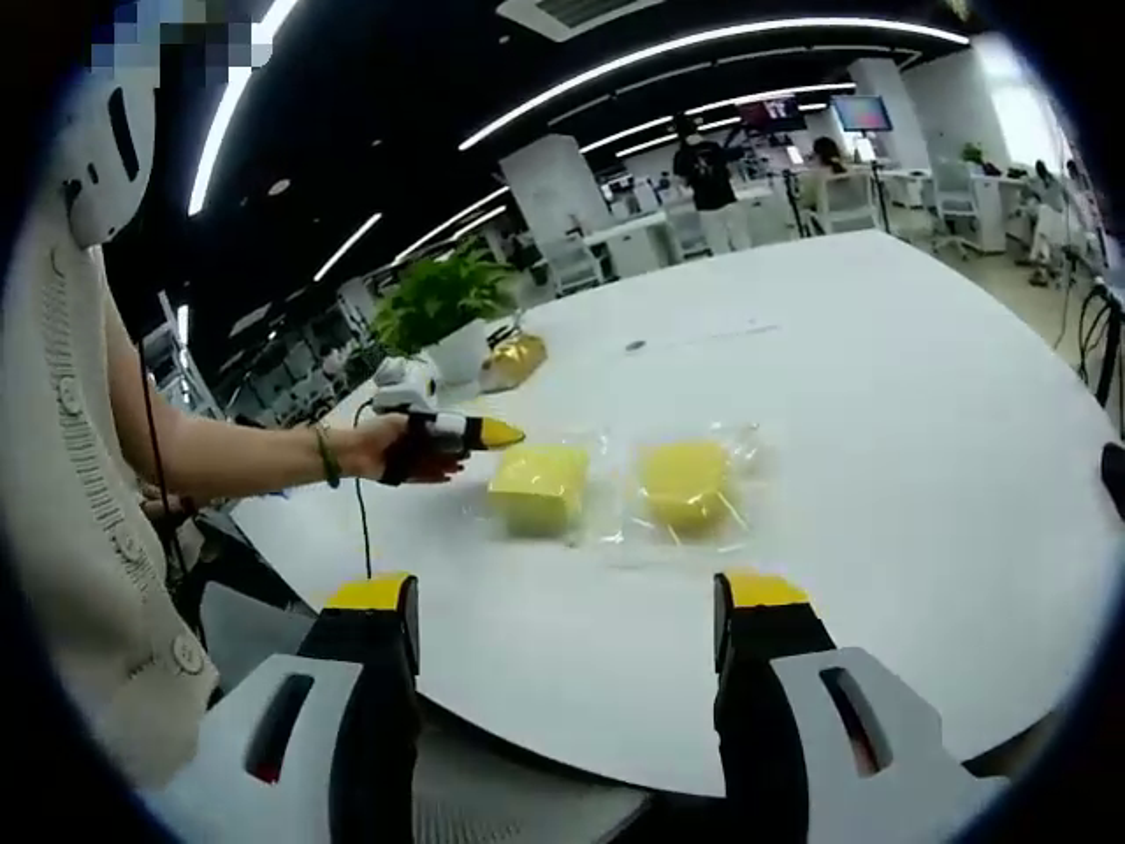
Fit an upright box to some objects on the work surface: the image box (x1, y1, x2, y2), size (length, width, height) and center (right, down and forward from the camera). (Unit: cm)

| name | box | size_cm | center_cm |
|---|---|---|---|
| yellow sponge | [640, 440, 729, 535] | [7.2, 6.2, 4.1] | [10.5, 5.8, 29.4] |

